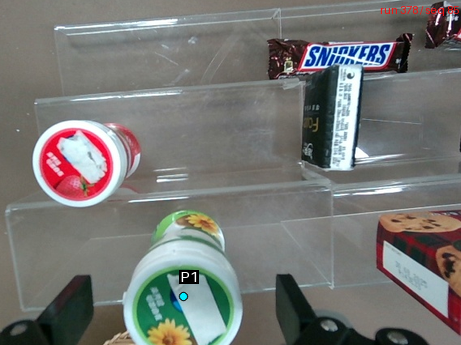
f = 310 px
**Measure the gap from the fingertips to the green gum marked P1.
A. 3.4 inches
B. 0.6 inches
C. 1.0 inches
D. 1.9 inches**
B

